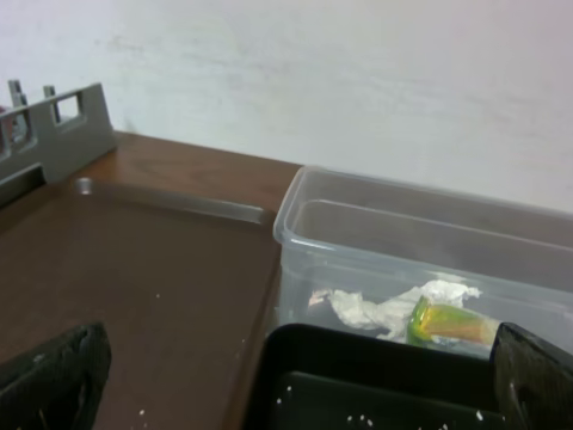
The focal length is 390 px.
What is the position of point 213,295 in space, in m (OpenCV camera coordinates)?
(-0.064, 0.071, 0.344)

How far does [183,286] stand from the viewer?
35.1 centimetres

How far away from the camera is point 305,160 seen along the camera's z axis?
61.4cm

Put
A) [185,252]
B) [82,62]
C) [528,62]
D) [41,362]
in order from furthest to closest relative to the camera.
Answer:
[82,62] > [528,62] > [185,252] > [41,362]

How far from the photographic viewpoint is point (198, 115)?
622 mm

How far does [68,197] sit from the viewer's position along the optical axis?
0.461m

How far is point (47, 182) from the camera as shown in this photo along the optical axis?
476mm

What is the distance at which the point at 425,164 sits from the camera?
572 mm

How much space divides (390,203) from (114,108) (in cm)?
50.9

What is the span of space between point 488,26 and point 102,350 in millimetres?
556

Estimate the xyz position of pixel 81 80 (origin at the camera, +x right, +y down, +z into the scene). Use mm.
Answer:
(-337, -222, 642)

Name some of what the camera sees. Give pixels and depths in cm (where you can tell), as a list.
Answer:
- clear tub (455, 250)
- black tray (310, 357): 27.8 cm

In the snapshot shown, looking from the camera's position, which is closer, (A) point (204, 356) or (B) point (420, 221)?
(A) point (204, 356)

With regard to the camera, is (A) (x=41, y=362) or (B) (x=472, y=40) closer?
(A) (x=41, y=362)

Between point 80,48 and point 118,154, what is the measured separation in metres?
0.192

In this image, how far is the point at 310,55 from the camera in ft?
1.775

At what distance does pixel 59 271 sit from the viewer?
35.0cm

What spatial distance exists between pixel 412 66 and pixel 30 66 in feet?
2.020
